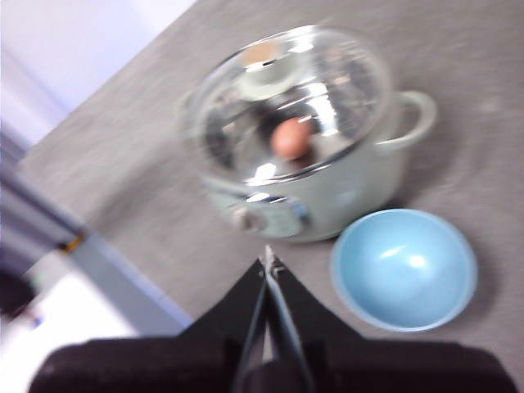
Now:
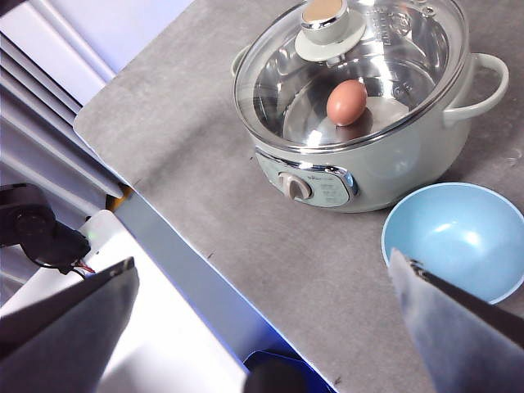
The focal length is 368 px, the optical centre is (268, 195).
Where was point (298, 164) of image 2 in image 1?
[249, 196]
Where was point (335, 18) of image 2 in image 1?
[276, 61]
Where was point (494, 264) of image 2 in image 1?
[438, 284]
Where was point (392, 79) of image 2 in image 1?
[334, 116]
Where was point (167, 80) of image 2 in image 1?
[118, 121]
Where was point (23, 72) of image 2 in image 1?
out of view
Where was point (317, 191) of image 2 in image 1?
[269, 223]
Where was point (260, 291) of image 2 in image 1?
hidden
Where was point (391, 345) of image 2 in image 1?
hidden
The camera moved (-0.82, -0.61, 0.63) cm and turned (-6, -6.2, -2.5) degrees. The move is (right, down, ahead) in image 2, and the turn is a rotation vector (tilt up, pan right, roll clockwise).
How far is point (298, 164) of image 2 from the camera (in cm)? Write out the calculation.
Match in image 1: (249, 196)
Lens distortion: small
Without the rotation = (249, 196) rotated by (6, 6.2, 2.5) degrees = (290, 157)
Disparity in x = 290 - 298 = -8 px, too small to triangulate
Depth by eye: about 35.9 cm
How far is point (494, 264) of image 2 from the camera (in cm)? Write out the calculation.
Match in image 1: (438, 284)
Lens distortion: small
Without the rotation = (438, 284) rotated by (6, 6.2, 2.5) degrees = (481, 256)
Disparity in x = 481 - 494 = -13 px
Pixels from centre = 481 - 268 = 213 px
Depth = (focal length * move right - pixels from centre * move ahead) / disparity = (368 * (-0.82) - 213 * 0.63) / (-13) = (-301.76 - 134.19) / (-13) = -435.95 / (-13) = 33.5 cm
